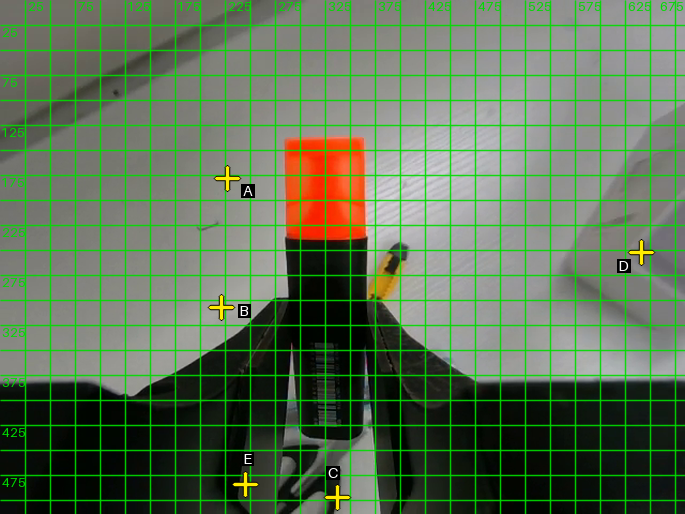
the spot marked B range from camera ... 301 mm.
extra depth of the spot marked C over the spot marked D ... 46 mm.
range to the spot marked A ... 307 mm.
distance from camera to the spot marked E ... 73 mm.
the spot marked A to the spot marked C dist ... 241 mm.
